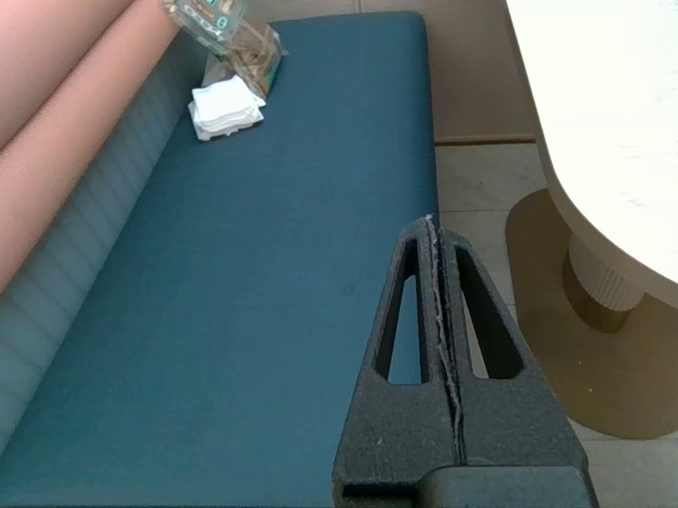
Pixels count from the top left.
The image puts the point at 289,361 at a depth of 622 millimetres.
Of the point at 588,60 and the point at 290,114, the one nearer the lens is the point at 588,60.
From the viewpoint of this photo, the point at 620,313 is 1026 millimetres away.
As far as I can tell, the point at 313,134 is 970 millimetres from the camera.
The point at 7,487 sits 579 millimetres from the camera.
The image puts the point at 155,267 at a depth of 780 millimetres.
